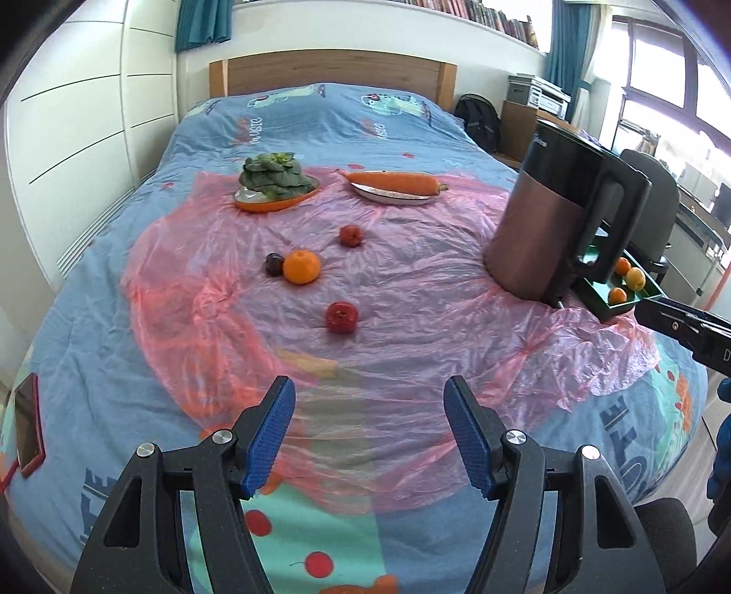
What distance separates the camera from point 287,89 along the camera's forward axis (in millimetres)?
1035

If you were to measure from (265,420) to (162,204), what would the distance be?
664 mm

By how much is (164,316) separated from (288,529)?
0.252 metres

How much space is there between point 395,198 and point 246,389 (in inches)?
16.18

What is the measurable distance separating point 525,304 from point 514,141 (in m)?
1.883

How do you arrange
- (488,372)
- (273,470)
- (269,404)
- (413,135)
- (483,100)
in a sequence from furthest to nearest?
(483,100) > (413,135) > (488,372) > (273,470) > (269,404)

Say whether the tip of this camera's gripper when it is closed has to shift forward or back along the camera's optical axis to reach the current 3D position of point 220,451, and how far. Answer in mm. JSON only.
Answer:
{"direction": "back", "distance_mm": 65}

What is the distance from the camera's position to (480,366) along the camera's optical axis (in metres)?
0.256

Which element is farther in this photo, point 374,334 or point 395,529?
point 374,334

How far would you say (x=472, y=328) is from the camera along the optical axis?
291mm

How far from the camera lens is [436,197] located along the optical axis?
0.523 metres

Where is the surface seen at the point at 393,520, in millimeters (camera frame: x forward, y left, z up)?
(157, -19, -150)

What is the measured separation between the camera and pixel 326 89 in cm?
100.2

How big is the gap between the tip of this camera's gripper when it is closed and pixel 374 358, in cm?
13.1

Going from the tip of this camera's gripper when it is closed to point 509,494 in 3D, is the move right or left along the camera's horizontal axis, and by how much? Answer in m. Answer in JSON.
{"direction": "right", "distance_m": 0.036}

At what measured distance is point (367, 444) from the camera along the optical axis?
0.653 feet

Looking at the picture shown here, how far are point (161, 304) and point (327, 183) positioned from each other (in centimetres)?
39.5

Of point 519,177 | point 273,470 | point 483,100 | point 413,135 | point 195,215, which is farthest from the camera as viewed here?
point 483,100

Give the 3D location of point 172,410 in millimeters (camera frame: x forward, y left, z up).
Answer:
(195, 174, -91)

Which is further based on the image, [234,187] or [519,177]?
[234,187]

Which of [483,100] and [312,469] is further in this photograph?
[483,100]

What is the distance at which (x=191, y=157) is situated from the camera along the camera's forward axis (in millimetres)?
781

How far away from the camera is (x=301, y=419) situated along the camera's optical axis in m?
0.211

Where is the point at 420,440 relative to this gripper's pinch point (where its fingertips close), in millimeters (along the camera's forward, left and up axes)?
(72, -43, -70)

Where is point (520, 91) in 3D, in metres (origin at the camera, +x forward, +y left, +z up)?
(1.306, -1.083, 1.532)

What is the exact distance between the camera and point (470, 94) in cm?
143.1

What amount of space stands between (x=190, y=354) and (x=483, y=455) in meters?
0.261
